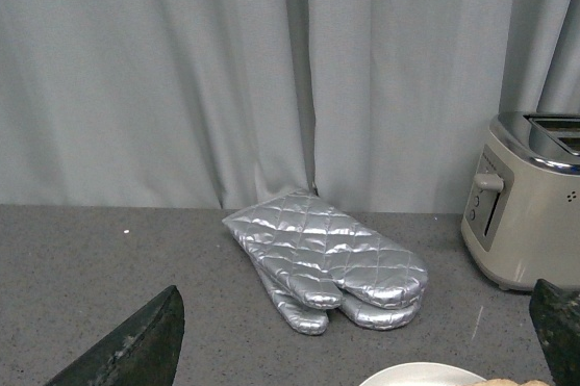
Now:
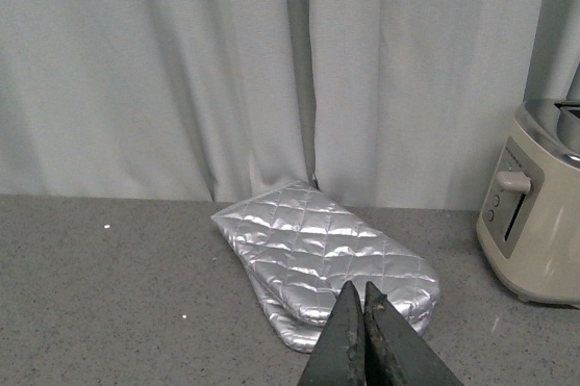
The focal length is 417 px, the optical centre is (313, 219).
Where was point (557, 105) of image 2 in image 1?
[526, 117]
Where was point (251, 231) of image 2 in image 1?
[259, 232]
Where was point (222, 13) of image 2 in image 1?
[232, 40]
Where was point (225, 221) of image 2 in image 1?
[235, 223]
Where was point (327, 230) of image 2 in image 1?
[327, 230]
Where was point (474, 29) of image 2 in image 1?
[452, 52]
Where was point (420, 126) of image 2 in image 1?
[408, 137]
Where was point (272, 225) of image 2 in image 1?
[277, 227]
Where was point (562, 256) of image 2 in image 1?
[534, 246]
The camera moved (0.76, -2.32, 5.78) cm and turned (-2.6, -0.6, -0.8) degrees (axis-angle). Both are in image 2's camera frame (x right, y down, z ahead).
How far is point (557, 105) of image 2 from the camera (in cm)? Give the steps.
Match in image 1: (526, 117)
Lens distortion: small
With the camera's turn undone = (526, 117) rotated by (2.6, 0.6, 0.8) degrees = (536, 99)
Disparity in x = 536 - 557 = -21 px
Pixels from centre = 536 - 313 = 223 px
Depth = (focal length · move right - pixels from centre · move ahead) / disparity = (417 · 0.76 - 223 · 5.78) / (-21) = (316.92 - 1288.94) / (-21) = -972.02 / (-21) = 46.3 cm
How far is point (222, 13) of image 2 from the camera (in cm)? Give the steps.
Match in image 1: (232, 40)
Lens distortion: small
With the camera's turn undone = (232, 40) rotated by (2.6, 0.6, 0.8) degrees = (238, 16)
Disparity in x = 238 - 222 = 16 px
Pixels from centre = 238 - 313 = -75 px
Depth = (focal length · move right - pixels from centre · move ahead) / disparity = (417 · 0.76 - (-75) · 5.78) / 16 = (316.92 - (-433.5)) / 16 = 750.42 / 16 = 46.9 cm
